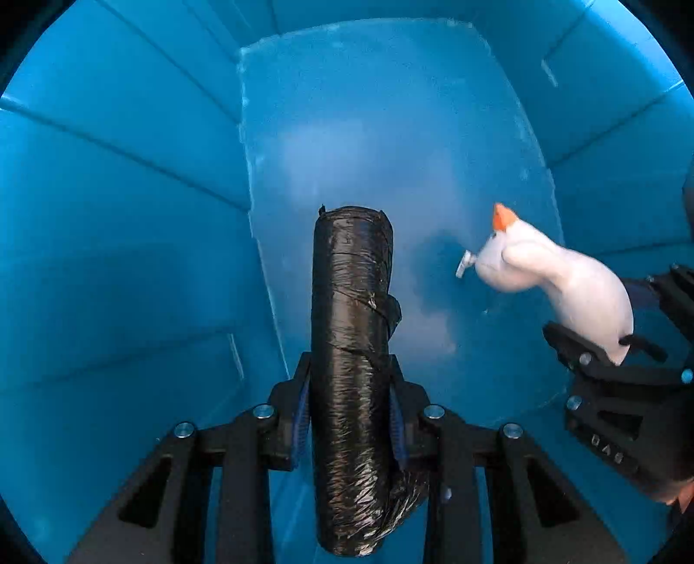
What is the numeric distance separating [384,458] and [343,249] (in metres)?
0.081

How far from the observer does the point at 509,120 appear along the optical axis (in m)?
0.162

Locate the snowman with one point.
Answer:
(560, 278)

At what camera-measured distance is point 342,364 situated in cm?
9.2

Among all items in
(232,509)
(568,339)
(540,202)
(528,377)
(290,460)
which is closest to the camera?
(232,509)

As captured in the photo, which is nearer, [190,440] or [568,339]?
[190,440]

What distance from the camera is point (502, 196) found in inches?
6.84

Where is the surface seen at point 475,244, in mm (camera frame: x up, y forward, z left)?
(37, 183, -99)

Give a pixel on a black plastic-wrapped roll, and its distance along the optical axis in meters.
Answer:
[351, 339], 0.094 meters

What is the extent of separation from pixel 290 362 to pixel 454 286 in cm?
14.2

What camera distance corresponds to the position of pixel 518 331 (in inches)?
7.49

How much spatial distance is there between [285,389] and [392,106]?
213mm

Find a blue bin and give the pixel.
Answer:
(130, 217)

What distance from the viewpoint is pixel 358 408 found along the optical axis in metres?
0.086

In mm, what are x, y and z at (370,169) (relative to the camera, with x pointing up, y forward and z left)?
(92, 182, -19)

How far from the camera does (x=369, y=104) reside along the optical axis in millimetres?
176

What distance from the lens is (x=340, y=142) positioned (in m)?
0.182

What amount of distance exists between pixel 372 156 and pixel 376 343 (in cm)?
14.8

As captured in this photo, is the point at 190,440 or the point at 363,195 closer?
the point at 190,440

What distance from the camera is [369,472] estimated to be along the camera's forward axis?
78 mm
